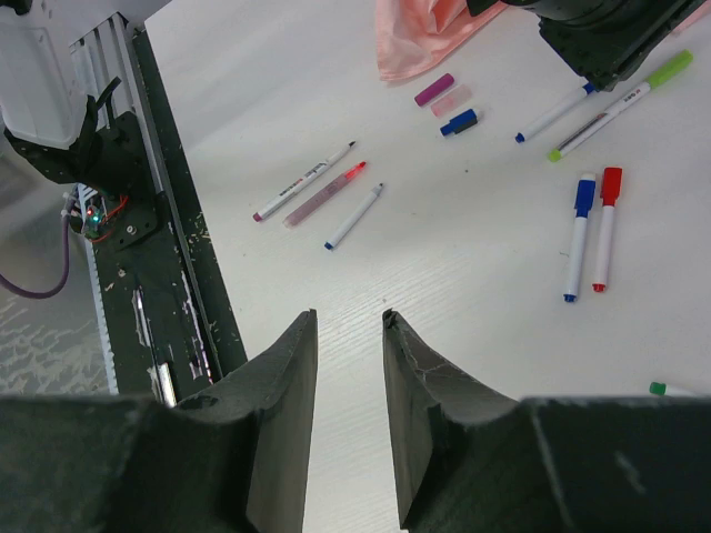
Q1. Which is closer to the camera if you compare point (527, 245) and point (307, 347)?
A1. Point (307, 347).

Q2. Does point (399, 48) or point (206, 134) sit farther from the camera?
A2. Point (206, 134).

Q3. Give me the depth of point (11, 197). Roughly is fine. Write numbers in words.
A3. Sixty-three centimetres.

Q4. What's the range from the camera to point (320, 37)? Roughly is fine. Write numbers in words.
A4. Fifty-two centimetres.

